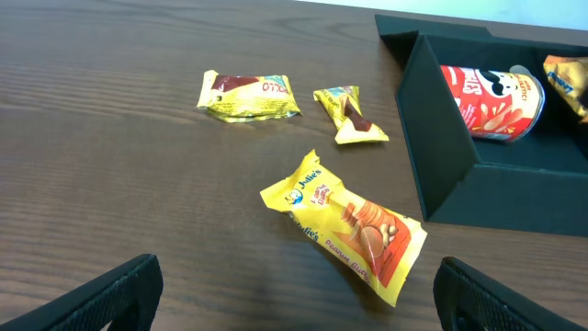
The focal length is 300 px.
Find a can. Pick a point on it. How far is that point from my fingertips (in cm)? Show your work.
Where the fingertips would meet: at (293, 271), depth ~ 9.5 cm
Can: at (499, 97), depth ~ 27.1 cm
Ahead = object depth - fingertip depth = 27.1 - 9.5 = 17.6 cm
Right of the fingertips ~ 18.7 cm
Down from the fingertips ~ -9.6 cm
Distance = sqrt(ahead**2 + right**2 + down**2) = sqrt(17.6**2 + 18.7**2 + (-9.6)**2) = 27.4 cm
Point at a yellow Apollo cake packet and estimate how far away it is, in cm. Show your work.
Pixel: (240, 97)
Opposite edges: (200, 94), (294, 101)
Span in pixels = sqrt((294 - 200)**2 + (101 - 94)**2) = 94 px
Actual span ~ 9.5 cm
Distance from the camera = focal length * actual span / span in pixels = 300 * 9.5 / 94 = 30.3 cm
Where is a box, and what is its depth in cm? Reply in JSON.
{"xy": [494, 184], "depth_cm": 20.5}
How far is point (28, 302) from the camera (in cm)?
19.2
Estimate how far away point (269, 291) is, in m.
0.208
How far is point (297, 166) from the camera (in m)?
0.284
